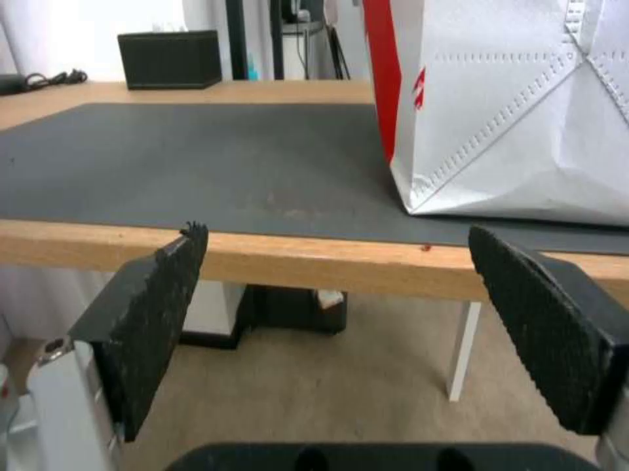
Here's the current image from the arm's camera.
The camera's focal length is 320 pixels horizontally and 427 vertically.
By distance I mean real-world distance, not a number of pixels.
distance from the point at 358,91 to the point at 521,326?
The segment joining the point at 358,91 and the point at 521,326 has a length of 26.3in.
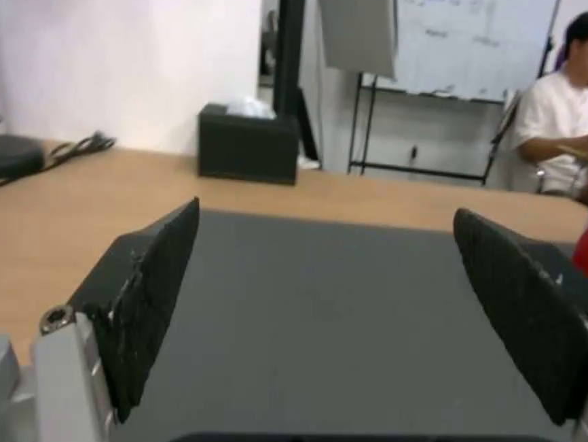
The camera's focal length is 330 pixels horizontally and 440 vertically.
distance from the point at 136,268 to the point at 153,189?
The segment joining the point at 136,268 and the point at 153,189 has a length of 21.6in.
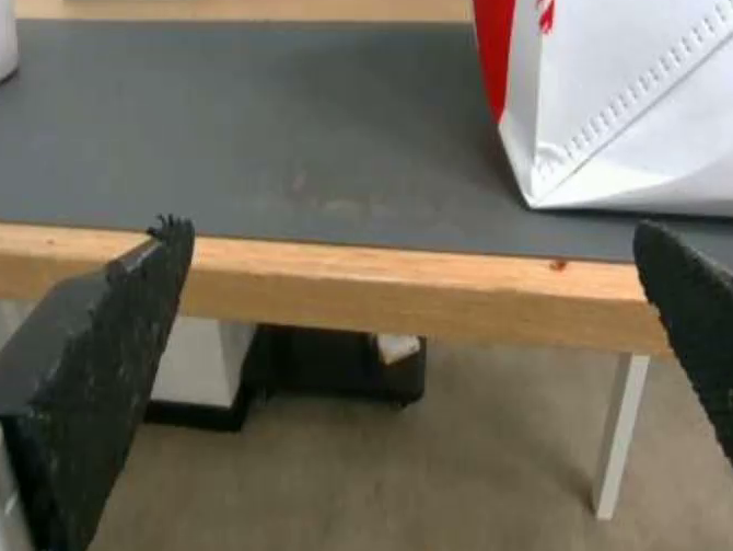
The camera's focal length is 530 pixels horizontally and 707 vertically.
distance from the point at 227,524 to the point at 582,462?
The segment joining the point at 227,524 and the point at 582,462 has a length of 31.5in.
